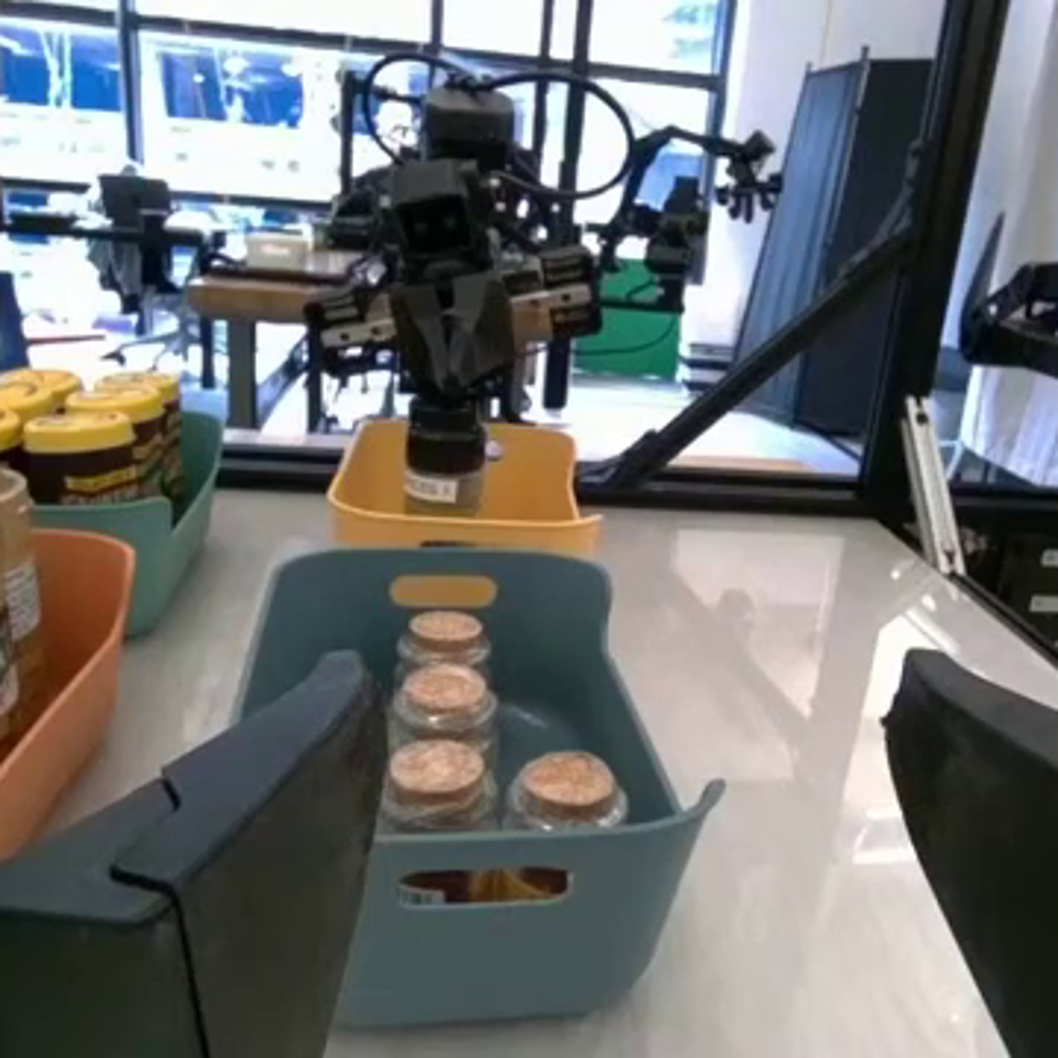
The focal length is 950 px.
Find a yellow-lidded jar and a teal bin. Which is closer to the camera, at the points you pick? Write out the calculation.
Yellow-lidded jar: at (77, 445), depth ≈ 45.5 cm
Teal bin: at (468, 959), depth ≈ 27.3 cm
Compare the depths: 27.3 < 45.5
Closer: teal bin
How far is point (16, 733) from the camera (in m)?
0.356
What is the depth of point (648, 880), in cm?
27.4
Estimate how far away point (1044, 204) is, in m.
2.597
